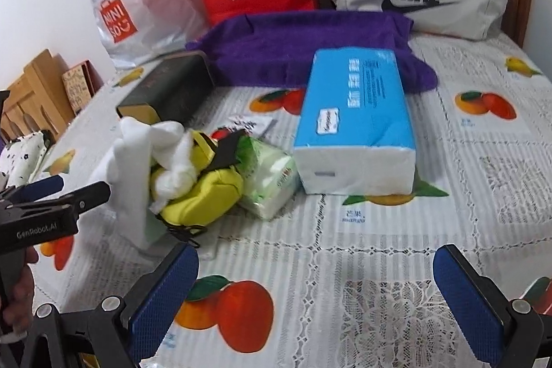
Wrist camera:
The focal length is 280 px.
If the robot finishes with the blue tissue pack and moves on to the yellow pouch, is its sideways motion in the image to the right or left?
left
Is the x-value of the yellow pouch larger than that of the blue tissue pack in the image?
no
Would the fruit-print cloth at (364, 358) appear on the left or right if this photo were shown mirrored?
left
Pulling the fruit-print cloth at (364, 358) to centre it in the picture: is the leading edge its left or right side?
left
